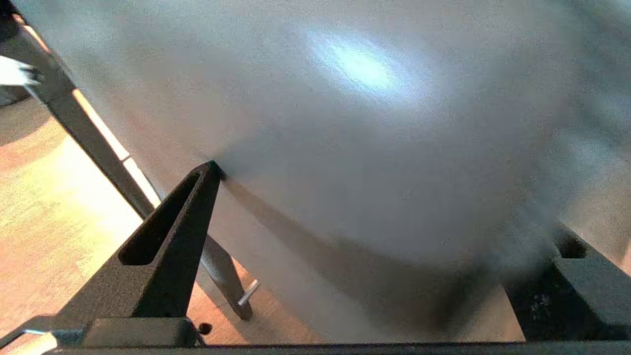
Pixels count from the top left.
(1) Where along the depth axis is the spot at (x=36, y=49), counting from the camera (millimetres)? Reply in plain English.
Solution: In camera coordinates, the spot at (x=36, y=49) has a depth of 466 mm.
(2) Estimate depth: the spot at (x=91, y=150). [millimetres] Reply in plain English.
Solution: The z-distance from the camera to the spot at (x=91, y=150) is 580 mm.
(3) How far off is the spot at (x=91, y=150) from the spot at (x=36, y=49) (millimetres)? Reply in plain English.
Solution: Taking depth into account, the spot at (x=36, y=49) and the spot at (x=91, y=150) are 181 mm apart.
